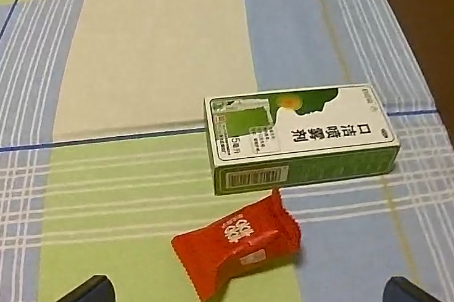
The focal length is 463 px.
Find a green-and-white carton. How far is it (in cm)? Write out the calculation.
Pixel: (302, 138)
Edges: (207, 147), (391, 126)
Span in the image = sqrt((391 - 207)^2 + (147 - 126)^2) = 185 px
Actual span ≈ 11.3 cm
Depth = focal length * actual span / span in the image = 463 * 11.3 / 185 = 28.3 cm
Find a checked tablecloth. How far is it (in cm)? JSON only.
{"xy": [151, 39], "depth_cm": 34.6}
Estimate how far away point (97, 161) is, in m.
0.28
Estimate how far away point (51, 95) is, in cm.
31.1
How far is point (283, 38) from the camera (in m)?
0.35
